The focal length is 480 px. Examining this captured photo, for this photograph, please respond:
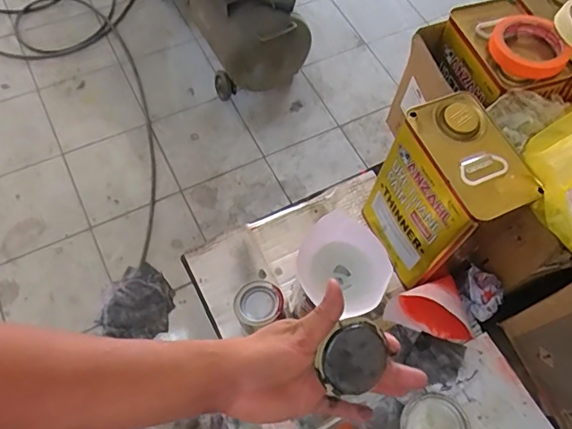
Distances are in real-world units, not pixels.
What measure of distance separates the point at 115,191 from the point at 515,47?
1219 millimetres

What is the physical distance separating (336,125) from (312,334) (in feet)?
4.614

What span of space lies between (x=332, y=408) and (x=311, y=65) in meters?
1.583

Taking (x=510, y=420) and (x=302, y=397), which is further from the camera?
(x=510, y=420)

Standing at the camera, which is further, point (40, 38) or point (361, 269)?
point (40, 38)

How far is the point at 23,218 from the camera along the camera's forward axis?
4.826 feet

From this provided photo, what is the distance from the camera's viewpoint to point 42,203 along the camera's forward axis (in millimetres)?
1499

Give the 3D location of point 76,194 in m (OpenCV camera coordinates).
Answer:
(-0.655, -0.061, 1.521)

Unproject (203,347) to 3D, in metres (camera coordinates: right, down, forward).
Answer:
(-0.066, 0.106, 0.389)

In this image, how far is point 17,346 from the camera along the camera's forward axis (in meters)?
0.354

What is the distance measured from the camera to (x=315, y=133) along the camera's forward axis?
66.86 inches

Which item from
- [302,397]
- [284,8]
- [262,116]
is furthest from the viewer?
[262,116]

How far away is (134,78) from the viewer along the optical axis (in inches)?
68.07

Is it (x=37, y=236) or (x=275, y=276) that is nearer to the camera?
(x=275, y=276)

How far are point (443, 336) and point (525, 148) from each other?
11.61 inches

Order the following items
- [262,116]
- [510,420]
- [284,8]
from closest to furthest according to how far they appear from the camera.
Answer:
[510,420], [284,8], [262,116]

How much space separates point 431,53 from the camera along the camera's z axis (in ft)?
2.379

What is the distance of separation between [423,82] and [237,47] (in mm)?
832

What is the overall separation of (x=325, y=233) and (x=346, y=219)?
0.106ft

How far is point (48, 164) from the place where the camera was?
62.18 inches

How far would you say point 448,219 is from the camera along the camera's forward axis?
57.3cm

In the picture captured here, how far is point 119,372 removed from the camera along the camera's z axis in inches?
14.57

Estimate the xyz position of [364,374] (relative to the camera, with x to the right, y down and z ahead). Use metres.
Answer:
(0.065, 0.131, 0.396)
